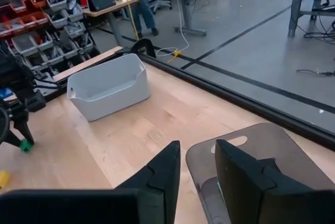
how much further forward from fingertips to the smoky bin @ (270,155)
Approximately 15.6 cm.
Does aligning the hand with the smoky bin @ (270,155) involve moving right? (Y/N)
Y.
